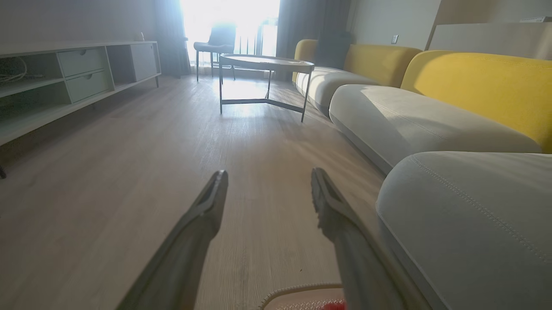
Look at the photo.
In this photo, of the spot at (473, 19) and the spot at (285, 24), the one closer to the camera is the spot at (473, 19).
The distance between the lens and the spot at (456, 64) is one hundred thirty-two centimetres.
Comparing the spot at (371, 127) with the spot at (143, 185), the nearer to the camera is the spot at (143, 185).
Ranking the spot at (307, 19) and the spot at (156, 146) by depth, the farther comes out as the spot at (307, 19).
